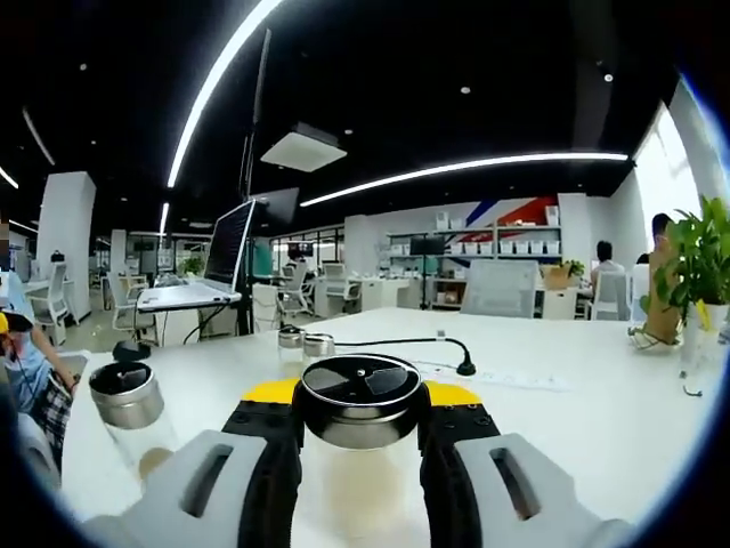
Question: What distance is the spot at pixel column 461, row 421 from the camera at (feet)?
Answer: 0.2

Question: Could you estimate how far the spot at pixel column 538, row 144 is from the camera (feet)?
Answer: 8.5

Question: the depth at the spot at pixel column 557, row 193 (feet)?
Answer: 11.6

Question: Measured from the camera, is the spot at pixel column 175, row 148 farther than the spot at pixel column 250, row 155? Reply YES or NO.
Answer: YES.

Question: Could you check if the spot at pixel column 545, row 356 is closer to the camera than 3.1 ft? Reply YES or NO.
Answer: YES.

Question: Length of the straight line joining the spot at pixel column 545, row 356 and the spot at pixel column 538, row 144 (feet)?
Answer: 12.8

Question: From where this photo was taken, how far away is the spot at pixel column 522, row 212 (feet)?
Answer: 13.3

Question: How far is the spot at pixel column 522, row 212 to the spot at pixel column 557, row 193 (feet)?
Answer: 3.1

